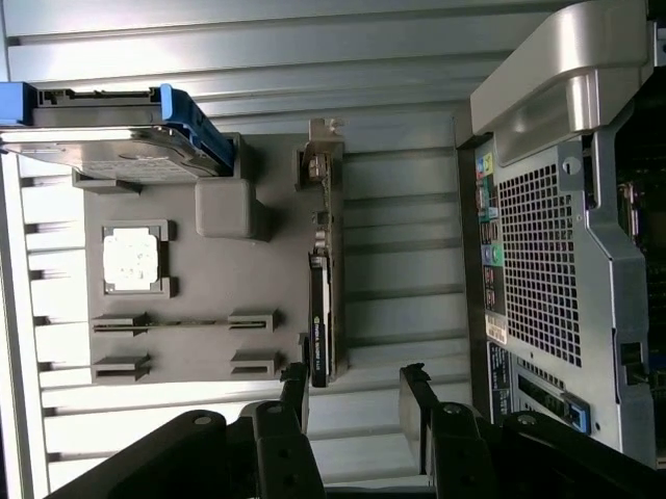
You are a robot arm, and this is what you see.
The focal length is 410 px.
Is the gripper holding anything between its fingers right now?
No, nothing
In this image, which is closer: the surface at (107, 239) or the spot at (322, 281)?
spot at (322, 281)
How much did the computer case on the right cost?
I can't tell its price from the photo.
the depth at the surface at (45, 25)? Measure in centimetres. Leave out the unit.
34.9
Less than 25 centimetres between the lens and the surface at (367, 182)?
no
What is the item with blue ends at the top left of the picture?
A hard drive in a blue caddy
Estimate the distance from the camera to the surface at (577, 46). Measure in centimetres. Leave out the unit.
18.7
